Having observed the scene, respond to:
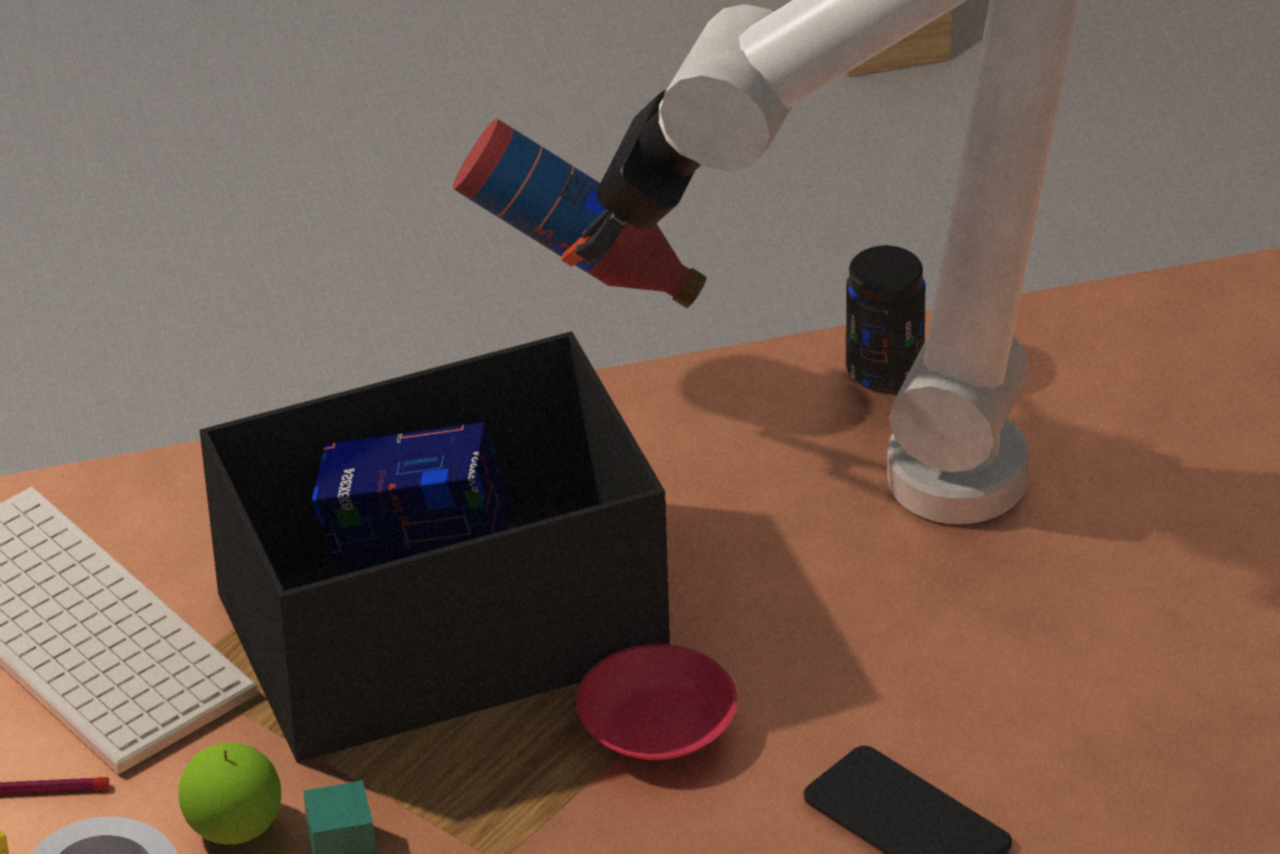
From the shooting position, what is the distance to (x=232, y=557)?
3694mm

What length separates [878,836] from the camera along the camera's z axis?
11.727 feet

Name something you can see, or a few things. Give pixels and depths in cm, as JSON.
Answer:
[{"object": "bowl", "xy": [656, 701], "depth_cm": 369.2}, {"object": "bottle", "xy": [566, 212], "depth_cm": 381.3}]

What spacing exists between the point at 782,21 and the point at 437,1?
245.5cm

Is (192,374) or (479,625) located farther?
(192,374)

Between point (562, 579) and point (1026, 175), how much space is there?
45.7 cm

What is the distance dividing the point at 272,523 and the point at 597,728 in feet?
1.028

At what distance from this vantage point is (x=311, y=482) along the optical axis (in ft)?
12.327

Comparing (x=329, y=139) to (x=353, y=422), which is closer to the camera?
(x=353, y=422)

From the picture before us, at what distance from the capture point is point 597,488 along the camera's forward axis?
3.796 meters

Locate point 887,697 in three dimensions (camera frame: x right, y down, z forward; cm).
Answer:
(18.7, 20.4, 369.5)

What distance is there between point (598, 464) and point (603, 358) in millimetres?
1678

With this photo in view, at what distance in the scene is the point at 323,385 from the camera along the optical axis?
5426 mm

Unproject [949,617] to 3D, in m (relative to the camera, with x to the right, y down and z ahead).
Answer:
(0.238, 0.146, 3.759)

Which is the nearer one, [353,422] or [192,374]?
[353,422]

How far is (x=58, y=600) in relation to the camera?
3775 mm

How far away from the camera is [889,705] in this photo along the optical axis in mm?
3689

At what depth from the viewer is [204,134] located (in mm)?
5775
